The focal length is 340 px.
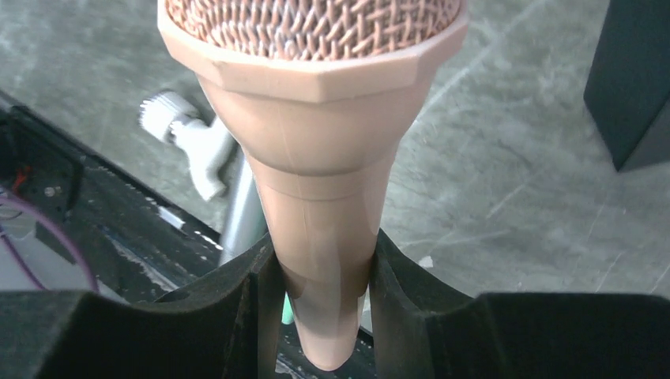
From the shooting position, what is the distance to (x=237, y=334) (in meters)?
0.073

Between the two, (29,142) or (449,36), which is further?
(29,142)

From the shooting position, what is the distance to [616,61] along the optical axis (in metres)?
0.128

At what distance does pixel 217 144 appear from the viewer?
0.255m

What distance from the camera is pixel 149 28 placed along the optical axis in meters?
0.284

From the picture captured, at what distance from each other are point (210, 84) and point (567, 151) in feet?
0.668

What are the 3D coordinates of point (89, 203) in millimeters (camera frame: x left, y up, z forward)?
(255, -16, 344)

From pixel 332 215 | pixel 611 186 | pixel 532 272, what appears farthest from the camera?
pixel 532 272

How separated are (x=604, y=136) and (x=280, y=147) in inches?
6.63

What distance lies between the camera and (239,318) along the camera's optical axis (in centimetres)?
7.4

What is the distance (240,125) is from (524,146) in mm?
188

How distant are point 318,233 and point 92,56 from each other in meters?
0.343

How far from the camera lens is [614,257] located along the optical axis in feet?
0.642

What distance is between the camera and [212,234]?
29.8 cm

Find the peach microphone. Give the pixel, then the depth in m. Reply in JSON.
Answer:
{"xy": [316, 159], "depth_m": 0.066}

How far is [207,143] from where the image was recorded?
0.256 metres

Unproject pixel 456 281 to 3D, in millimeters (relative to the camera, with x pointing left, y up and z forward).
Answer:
(-78, -63, 231)

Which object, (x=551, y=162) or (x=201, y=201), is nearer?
(x=551, y=162)
